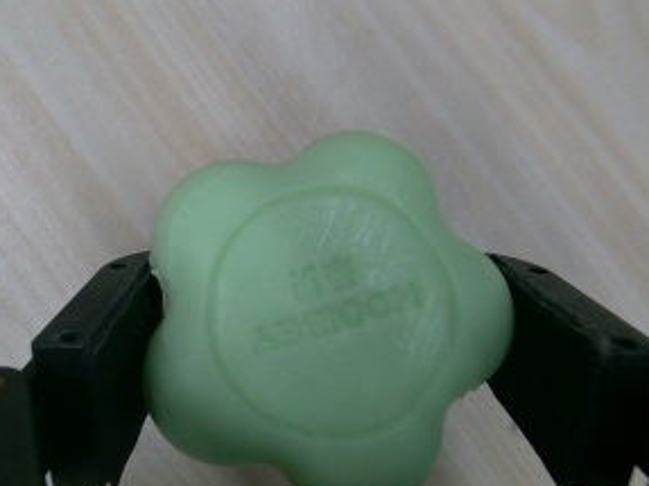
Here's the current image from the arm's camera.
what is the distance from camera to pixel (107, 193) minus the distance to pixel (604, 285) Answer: -2.8 cm.
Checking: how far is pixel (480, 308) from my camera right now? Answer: 7.8 cm.
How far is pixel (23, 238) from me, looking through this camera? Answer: 11.2 cm.
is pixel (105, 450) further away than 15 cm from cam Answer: No.
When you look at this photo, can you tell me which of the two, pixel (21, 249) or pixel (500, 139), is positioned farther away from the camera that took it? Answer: Pixel (500, 139).
